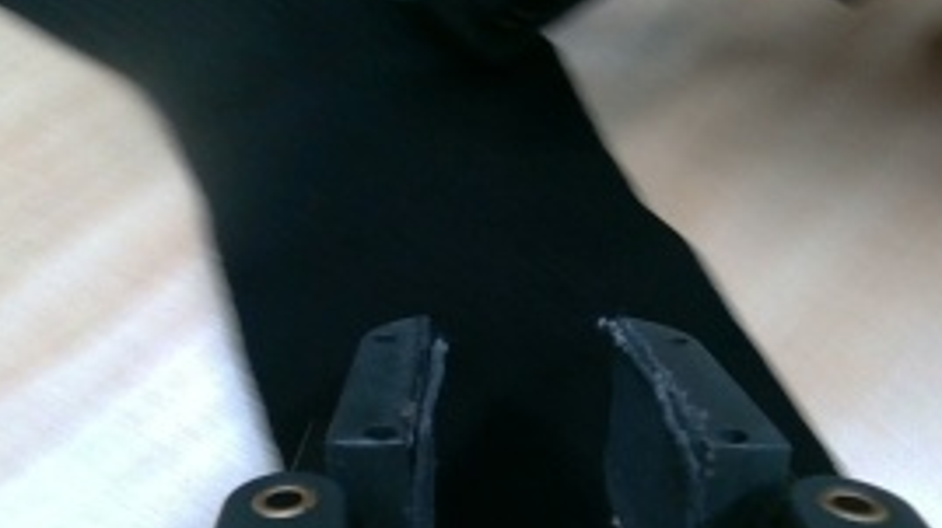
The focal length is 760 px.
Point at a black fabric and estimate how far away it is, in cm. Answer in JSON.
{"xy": [414, 183], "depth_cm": 14.8}
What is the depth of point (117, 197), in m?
0.147
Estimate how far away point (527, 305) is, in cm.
12.5
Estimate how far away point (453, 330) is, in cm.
12.2
